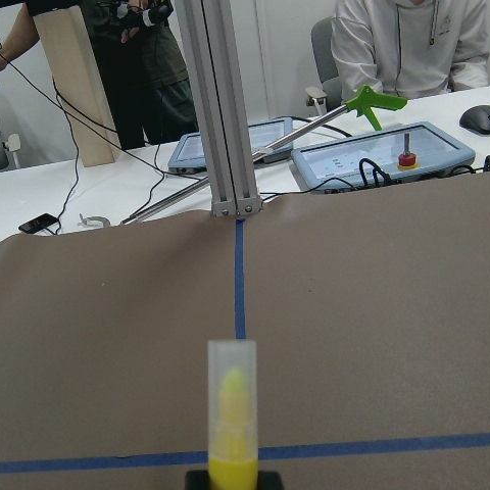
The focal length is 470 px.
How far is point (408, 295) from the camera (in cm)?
45.7
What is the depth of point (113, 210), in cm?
103.0
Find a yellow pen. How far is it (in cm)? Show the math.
Pixel: (232, 357)
Edge pixels: (208, 414), (255, 414)
Size in the image = 255 - 208 = 47 px
Actual size ≈ 1.5 cm
Depth = focal length * actual size / size in the image = 470 * 1.5 / 47 = 15.0 cm
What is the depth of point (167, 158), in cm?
124.1
